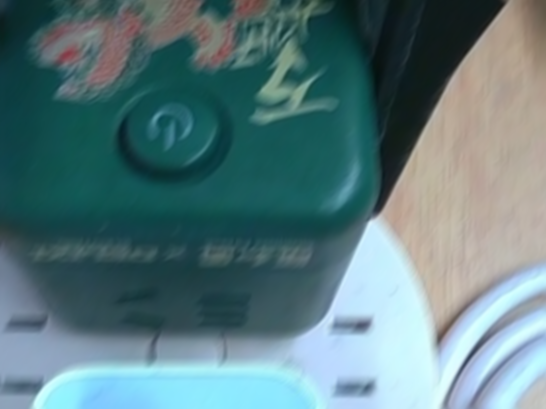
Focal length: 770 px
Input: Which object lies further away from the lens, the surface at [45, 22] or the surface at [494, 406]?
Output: The surface at [494, 406]
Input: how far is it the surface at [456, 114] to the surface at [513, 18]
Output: 3.6 cm
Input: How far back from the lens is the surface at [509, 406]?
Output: 17.4 cm
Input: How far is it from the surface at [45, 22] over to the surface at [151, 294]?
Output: 4.7 cm
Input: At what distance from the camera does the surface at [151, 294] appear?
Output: 12.8 cm
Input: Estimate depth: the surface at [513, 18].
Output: 22.4 cm
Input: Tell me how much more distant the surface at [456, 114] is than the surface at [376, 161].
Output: 10.3 cm
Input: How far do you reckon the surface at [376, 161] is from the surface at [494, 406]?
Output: 8.9 cm
